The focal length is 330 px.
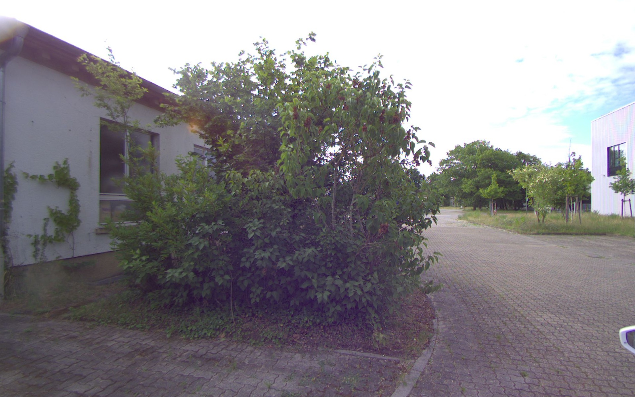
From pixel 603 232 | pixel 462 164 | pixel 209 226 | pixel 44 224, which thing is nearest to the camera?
pixel 209 226

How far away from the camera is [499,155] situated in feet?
239

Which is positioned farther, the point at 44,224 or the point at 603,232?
the point at 603,232

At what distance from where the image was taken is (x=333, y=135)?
11.7ft

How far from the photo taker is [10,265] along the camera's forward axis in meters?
5.17

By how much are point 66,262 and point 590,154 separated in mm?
65584

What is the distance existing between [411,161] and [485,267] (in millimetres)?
6668

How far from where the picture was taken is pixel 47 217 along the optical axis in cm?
578

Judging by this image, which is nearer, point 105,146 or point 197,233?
point 197,233

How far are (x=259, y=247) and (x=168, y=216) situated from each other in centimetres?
131

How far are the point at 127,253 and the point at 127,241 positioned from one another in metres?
0.16

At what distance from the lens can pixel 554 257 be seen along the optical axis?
10346mm

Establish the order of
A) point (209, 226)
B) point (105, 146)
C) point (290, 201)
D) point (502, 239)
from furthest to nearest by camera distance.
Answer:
1. point (502, 239)
2. point (105, 146)
3. point (209, 226)
4. point (290, 201)

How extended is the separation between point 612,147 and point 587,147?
4.58m

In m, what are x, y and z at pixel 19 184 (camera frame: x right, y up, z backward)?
(-4.93, 0.26, -5.35)

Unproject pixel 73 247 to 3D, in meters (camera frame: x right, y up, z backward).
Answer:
(-4.70, -0.86, -6.20)

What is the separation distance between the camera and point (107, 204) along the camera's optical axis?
7.22m

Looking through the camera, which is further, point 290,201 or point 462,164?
point 462,164

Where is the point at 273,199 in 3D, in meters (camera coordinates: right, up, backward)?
(-0.61, 0.01, -4.25)

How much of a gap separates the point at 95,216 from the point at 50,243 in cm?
104

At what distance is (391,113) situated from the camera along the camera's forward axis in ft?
10.2

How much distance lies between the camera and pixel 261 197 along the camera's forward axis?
14.4 ft

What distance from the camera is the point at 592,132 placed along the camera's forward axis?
166 ft
